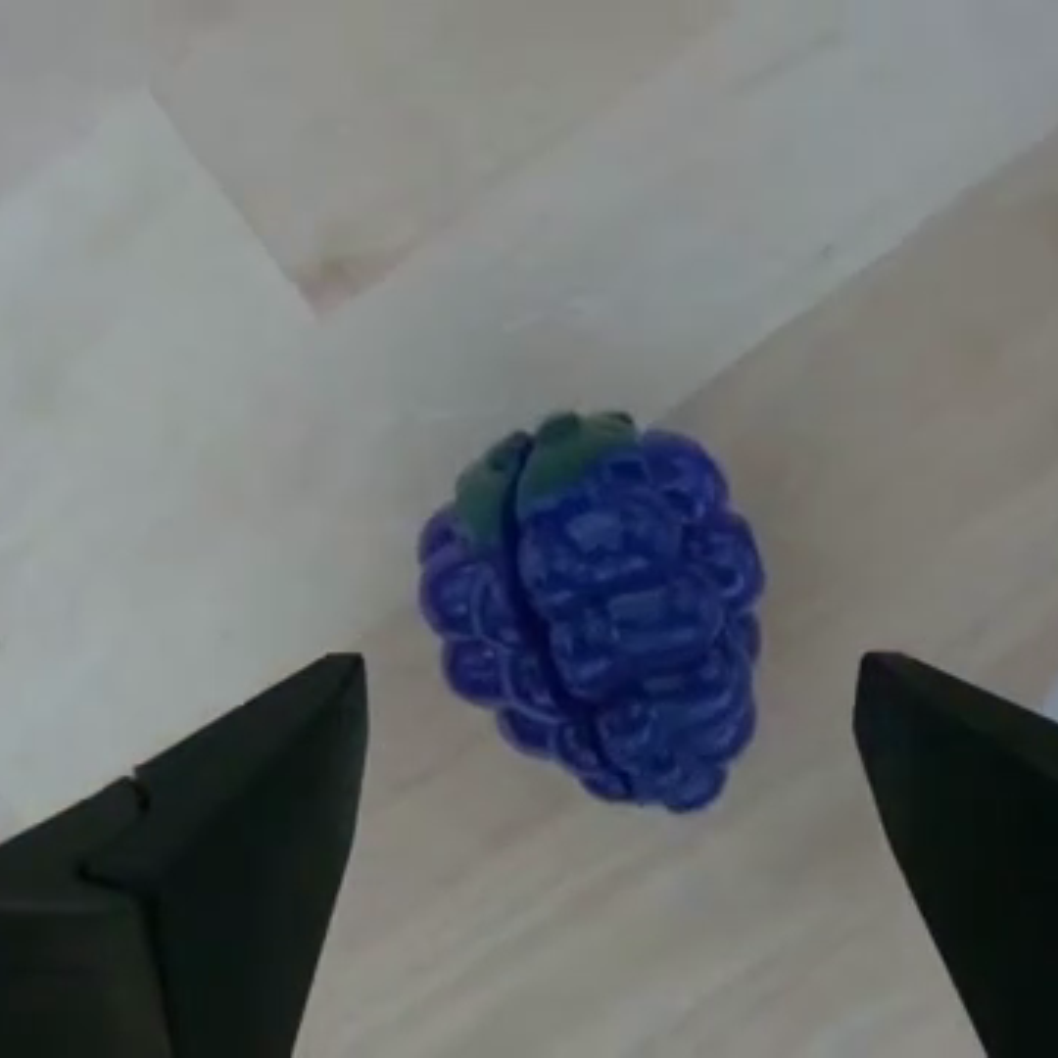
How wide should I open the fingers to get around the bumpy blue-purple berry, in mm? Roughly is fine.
46 mm
